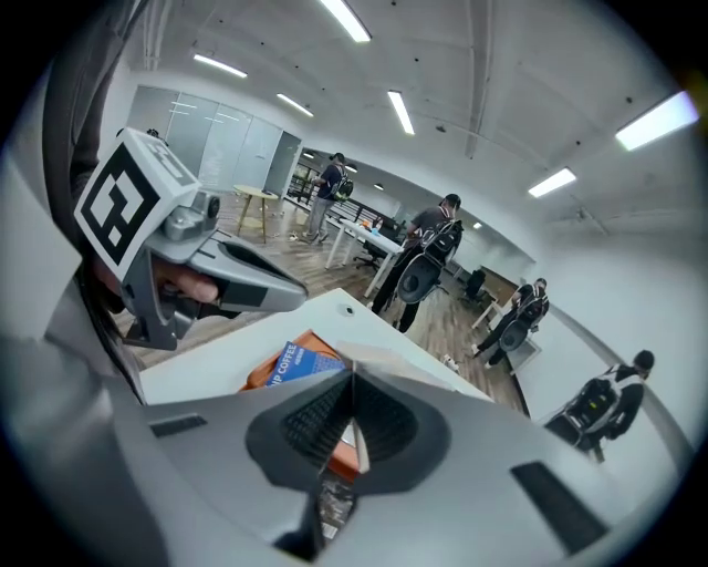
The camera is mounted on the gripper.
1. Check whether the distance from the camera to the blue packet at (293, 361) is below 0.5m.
Yes
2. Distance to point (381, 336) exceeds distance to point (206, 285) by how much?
It's 0.41m deeper.
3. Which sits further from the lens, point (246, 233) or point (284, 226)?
Point (284, 226), it's more distant.
